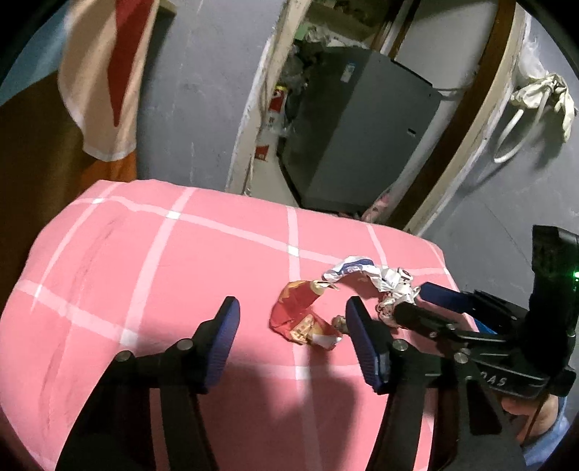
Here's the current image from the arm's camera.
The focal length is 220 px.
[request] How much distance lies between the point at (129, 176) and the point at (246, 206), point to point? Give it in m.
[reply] About 0.248 m.
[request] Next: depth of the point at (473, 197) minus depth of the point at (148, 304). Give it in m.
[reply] About 0.536 m.
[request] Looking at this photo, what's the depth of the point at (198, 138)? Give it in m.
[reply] About 0.425 m.
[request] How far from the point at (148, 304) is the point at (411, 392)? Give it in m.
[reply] About 0.134 m.
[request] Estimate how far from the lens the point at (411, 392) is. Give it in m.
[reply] About 0.050 m.
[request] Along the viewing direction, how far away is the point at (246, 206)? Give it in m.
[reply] About 0.209 m.
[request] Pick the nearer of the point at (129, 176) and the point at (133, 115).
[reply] The point at (133, 115).
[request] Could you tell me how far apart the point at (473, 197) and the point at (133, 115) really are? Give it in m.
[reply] About 1.045 m.
